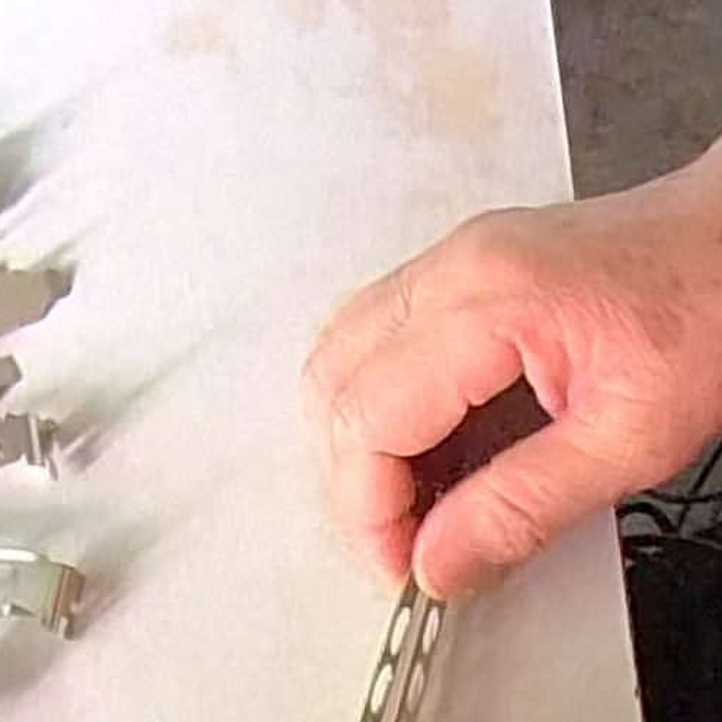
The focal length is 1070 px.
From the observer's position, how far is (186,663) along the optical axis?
11.62 inches

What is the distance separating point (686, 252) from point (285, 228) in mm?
145

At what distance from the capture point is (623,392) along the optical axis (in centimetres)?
25.1

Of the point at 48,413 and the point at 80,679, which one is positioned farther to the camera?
the point at 48,413

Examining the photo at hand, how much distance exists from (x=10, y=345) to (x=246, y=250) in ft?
0.261

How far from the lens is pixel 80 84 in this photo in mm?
388

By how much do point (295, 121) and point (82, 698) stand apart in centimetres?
19.9

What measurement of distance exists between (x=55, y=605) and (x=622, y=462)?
159 mm

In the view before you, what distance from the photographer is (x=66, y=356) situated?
1.108 ft

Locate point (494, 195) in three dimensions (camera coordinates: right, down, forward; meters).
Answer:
(0.044, -0.053, 0.355)

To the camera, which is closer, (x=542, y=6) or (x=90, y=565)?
(x=90, y=565)

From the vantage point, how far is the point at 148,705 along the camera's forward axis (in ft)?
0.951

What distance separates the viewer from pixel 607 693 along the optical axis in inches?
10.99

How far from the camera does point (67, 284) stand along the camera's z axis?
1.152 ft

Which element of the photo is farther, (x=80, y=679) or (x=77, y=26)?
(x=77, y=26)

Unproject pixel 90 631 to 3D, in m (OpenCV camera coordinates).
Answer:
(-0.076, 0.077, 0.300)

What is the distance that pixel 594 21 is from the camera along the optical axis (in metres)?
1.292

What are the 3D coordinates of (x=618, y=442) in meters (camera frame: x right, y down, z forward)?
(0.061, 0.019, 0.250)

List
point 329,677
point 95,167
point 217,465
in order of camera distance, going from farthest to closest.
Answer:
1. point 95,167
2. point 217,465
3. point 329,677

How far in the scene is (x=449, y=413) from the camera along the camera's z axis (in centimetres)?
25.6

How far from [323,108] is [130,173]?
69mm

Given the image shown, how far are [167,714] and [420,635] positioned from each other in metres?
0.074

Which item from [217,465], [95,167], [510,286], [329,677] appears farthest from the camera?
[95,167]
